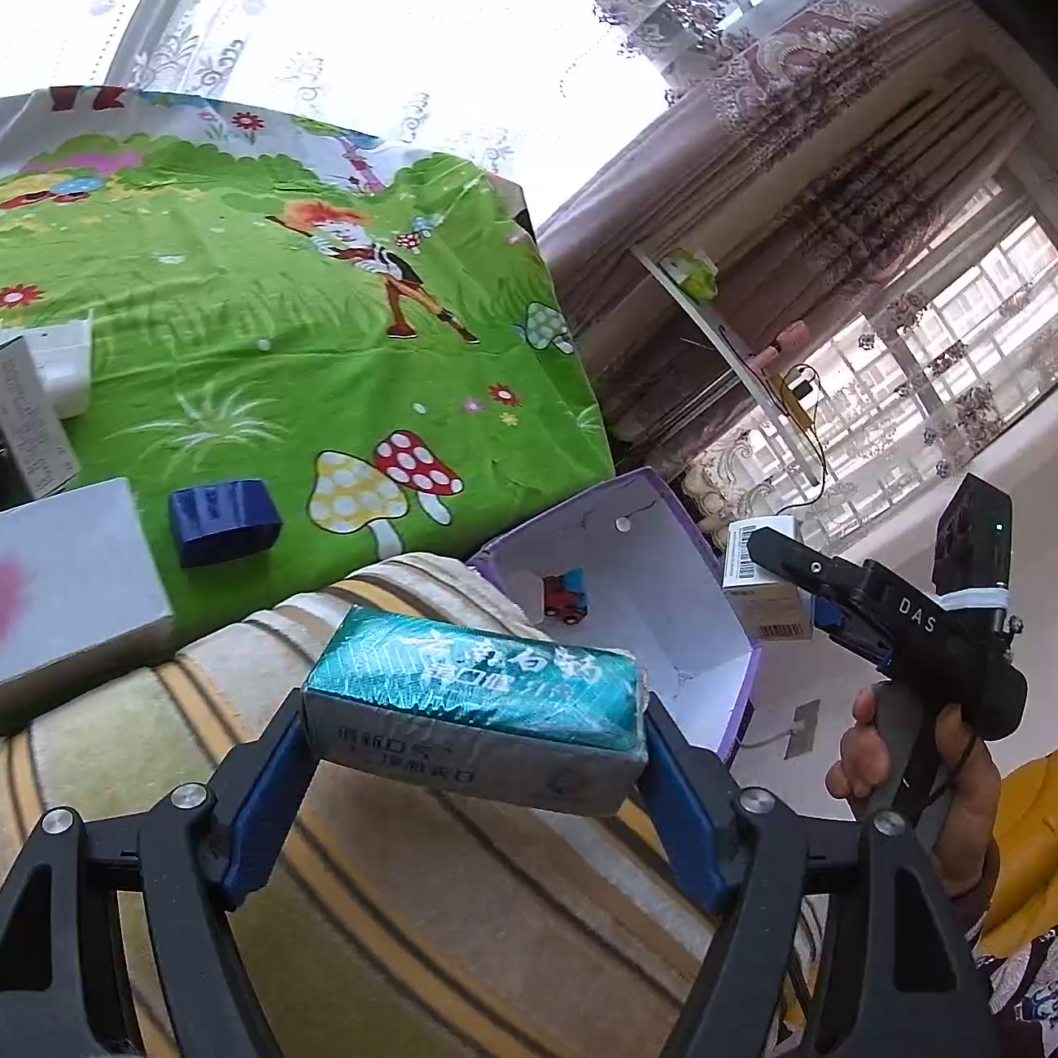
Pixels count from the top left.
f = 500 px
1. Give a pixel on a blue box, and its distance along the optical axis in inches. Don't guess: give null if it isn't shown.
[225, 522], 7.7 inches
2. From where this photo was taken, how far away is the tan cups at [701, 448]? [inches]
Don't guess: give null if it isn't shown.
null
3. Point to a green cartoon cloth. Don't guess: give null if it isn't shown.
[286, 343]
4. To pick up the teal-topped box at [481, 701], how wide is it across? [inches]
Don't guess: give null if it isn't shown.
Roughly 1.3 inches.
